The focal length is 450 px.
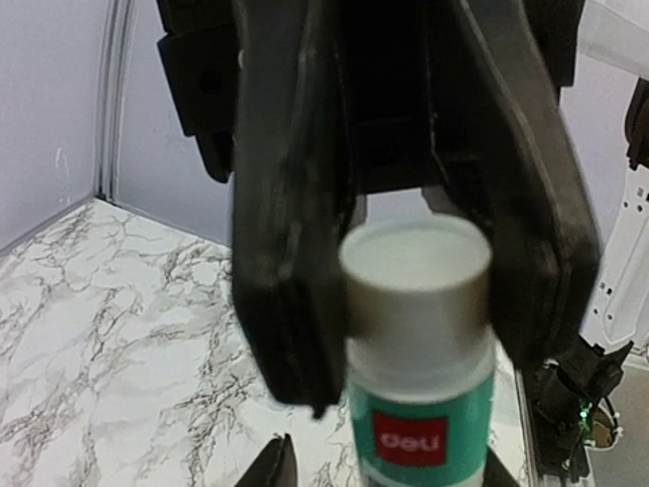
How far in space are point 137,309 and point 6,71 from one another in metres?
0.35

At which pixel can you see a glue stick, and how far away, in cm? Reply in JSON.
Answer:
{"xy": [416, 456], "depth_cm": 5.1}

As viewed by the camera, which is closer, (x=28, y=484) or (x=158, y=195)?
(x=28, y=484)

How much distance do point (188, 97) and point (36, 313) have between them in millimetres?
487

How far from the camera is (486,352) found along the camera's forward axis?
47 millimetres

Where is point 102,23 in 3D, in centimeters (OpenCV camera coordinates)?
(-35.9, -33.8, 60.2)

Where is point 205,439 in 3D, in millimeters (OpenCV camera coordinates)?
(-114, 183, 390)

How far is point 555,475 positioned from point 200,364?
410mm

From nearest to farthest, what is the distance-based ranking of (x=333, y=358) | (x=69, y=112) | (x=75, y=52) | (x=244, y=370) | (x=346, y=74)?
(x=333, y=358) → (x=346, y=74) → (x=244, y=370) → (x=75, y=52) → (x=69, y=112)

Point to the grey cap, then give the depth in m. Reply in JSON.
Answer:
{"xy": [416, 273], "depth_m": 0.044}

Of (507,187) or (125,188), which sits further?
(125,188)

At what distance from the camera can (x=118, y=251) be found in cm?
60.4

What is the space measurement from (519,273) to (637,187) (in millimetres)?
406

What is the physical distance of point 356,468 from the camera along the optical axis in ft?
1.30

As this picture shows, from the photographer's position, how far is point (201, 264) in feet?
2.04

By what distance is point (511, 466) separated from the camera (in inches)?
16.54

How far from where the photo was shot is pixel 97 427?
36.7 centimetres

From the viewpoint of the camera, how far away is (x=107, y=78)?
0.66 meters

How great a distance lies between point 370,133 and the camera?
0.10m
